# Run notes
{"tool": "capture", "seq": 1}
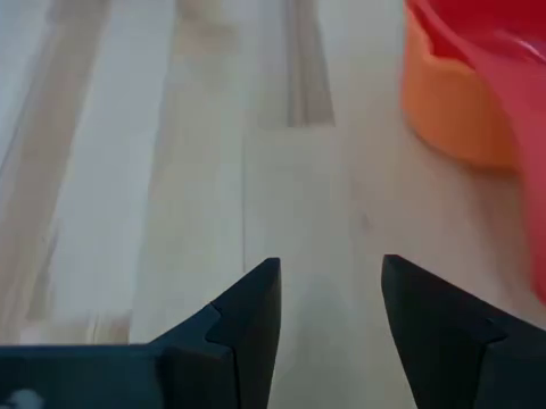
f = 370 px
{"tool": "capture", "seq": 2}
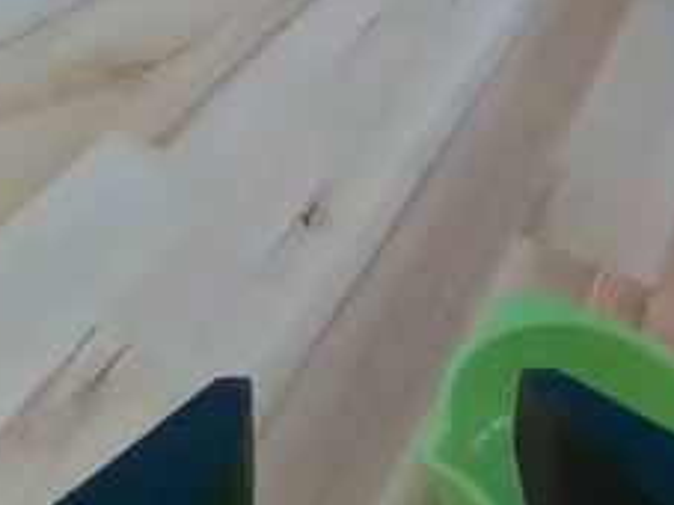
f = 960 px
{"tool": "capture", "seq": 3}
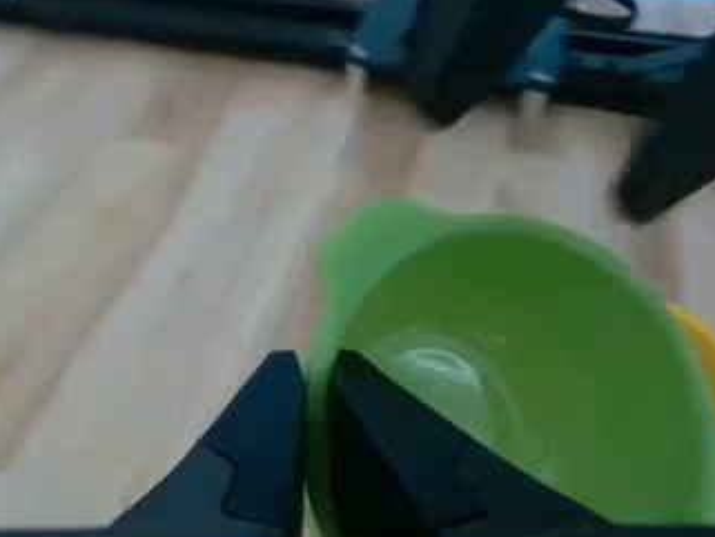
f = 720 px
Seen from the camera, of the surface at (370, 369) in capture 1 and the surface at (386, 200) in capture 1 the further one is the surface at (386, 200) in capture 1.
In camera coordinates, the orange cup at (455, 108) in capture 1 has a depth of 14 cm.
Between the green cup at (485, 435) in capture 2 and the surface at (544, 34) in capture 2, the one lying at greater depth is the surface at (544, 34) in capture 2.
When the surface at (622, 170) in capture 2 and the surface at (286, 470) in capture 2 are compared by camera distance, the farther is the surface at (622, 170) in capture 2.
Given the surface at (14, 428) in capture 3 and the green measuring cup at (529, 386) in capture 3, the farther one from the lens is the surface at (14, 428) in capture 3.
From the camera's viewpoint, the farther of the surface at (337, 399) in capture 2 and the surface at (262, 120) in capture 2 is the surface at (262, 120) in capture 2.
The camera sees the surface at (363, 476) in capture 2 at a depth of 24 cm.
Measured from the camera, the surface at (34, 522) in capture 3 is 24 cm away.
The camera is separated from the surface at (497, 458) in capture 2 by 24 cm.
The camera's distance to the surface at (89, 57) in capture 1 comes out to 23 cm.
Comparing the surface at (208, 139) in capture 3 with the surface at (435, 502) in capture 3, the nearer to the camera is the surface at (435, 502) in capture 3.
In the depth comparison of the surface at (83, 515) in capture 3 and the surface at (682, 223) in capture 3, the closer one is the surface at (83, 515) in capture 3.
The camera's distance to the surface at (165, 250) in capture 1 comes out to 16 cm.
